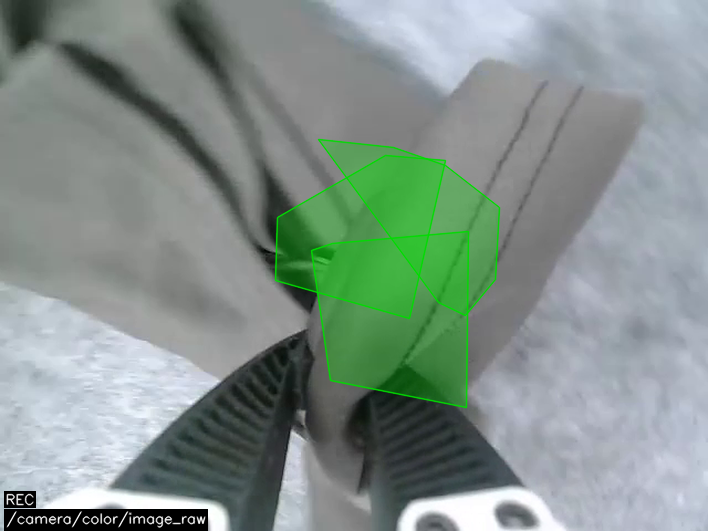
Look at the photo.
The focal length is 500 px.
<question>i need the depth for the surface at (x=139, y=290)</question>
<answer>Roughly 18 centimeters.</answer>
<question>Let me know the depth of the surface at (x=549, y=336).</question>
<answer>About 20 centimeters from the camera.</answer>
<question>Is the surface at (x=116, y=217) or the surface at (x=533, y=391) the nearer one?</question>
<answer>Closer: the surface at (x=116, y=217)</answer>
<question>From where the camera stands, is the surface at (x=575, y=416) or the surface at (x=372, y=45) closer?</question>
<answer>It's the surface at (x=372, y=45).</answer>
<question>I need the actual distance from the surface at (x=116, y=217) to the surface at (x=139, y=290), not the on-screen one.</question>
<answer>I'd say 3 centimeters.</answer>
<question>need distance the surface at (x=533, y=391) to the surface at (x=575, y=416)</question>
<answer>approx 2 centimeters</answer>
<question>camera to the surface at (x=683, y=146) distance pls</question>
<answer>About 17 centimeters from the camera.</answer>
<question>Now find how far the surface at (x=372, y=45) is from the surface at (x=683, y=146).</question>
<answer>roughly 11 centimeters</answer>
